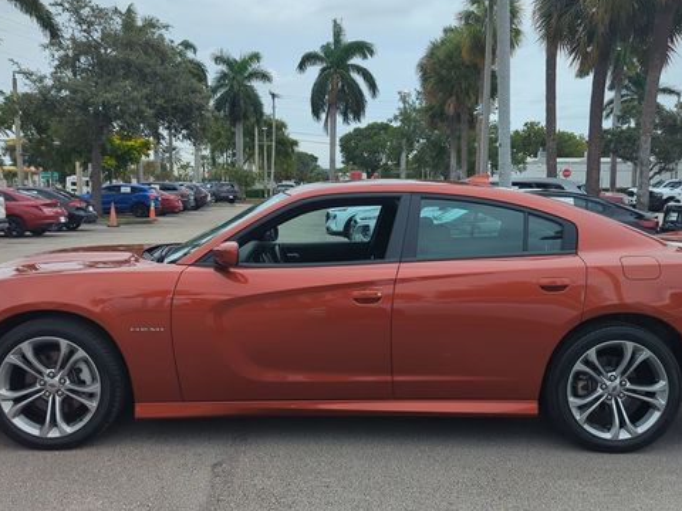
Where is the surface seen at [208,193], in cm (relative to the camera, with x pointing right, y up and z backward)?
(-808, 374, -3996)

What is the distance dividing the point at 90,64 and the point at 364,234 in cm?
2476

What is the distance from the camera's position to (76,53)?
84.0 feet

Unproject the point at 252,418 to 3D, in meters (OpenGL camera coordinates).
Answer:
(-0.55, -1.00, -3.97)

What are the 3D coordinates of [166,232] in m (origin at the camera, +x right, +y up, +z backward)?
(-5.34, 0.71, -20.11)

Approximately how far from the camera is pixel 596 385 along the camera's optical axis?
357 centimetres

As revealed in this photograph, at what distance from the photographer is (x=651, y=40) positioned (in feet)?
49.9

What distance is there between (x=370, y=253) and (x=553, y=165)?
19047 mm

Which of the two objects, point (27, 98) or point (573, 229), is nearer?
point (573, 229)

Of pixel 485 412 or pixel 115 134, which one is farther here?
pixel 115 134

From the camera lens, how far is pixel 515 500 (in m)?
3.01

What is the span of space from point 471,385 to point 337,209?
1.32 m

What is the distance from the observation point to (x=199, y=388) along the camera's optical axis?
3.53m

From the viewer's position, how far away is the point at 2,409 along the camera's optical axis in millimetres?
3476

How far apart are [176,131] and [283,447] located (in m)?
26.5

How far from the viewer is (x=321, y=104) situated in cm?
3988

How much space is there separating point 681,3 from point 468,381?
1339cm

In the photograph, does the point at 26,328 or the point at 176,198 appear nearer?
the point at 26,328

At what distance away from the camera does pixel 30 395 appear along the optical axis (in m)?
3.51

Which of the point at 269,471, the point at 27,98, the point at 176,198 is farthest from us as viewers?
the point at 176,198

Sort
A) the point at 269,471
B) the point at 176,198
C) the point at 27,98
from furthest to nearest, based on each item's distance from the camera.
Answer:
1. the point at 176,198
2. the point at 27,98
3. the point at 269,471

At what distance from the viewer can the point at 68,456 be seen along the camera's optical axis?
3.43 metres

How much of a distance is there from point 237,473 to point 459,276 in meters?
1.55
